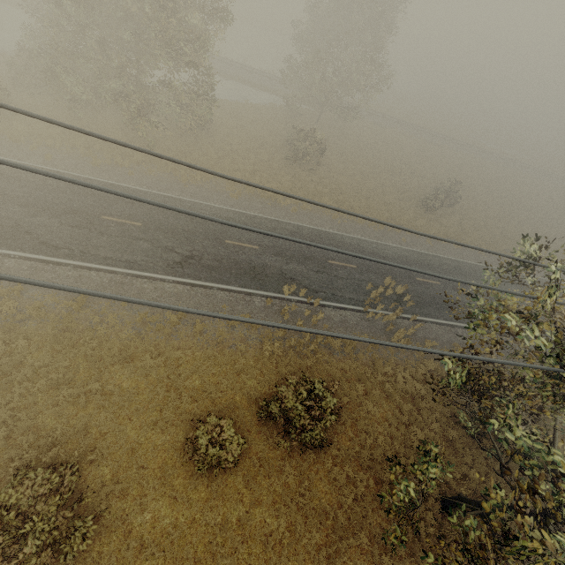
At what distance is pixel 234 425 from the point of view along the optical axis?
12586mm

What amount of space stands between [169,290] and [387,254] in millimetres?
16760

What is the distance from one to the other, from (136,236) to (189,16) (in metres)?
14.0

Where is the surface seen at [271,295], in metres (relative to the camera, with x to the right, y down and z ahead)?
(-0.67, 0.78, 17.27)

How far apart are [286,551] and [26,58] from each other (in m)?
34.2

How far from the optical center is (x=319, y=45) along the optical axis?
29094 mm

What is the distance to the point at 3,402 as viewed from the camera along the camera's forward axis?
35.3ft

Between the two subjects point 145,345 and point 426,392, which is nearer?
point 145,345

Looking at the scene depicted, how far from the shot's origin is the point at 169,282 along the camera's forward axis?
15.9 meters

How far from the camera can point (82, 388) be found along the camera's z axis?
11.4 m

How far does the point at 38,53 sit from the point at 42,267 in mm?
16853

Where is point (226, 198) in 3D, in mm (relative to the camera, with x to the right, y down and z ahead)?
(-4353, -6547, 21938)

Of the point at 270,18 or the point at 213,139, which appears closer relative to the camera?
the point at 213,139

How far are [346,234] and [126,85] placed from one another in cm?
1982

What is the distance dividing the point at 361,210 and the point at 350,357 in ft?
50.0

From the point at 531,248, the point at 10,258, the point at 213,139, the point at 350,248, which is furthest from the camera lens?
the point at 213,139

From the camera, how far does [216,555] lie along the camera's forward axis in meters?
10.0

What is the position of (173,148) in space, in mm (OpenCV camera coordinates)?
(-9076, -11133, 23516)

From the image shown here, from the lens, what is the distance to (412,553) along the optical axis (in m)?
11.6

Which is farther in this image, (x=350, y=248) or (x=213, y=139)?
(x=213, y=139)

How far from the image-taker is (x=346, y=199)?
2642 cm

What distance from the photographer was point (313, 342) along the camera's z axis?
51.4 ft

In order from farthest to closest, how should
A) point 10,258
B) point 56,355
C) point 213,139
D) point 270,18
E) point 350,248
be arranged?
point 270,18 > point 213,139 > point 350,248 > point 10,258 > point 56,355
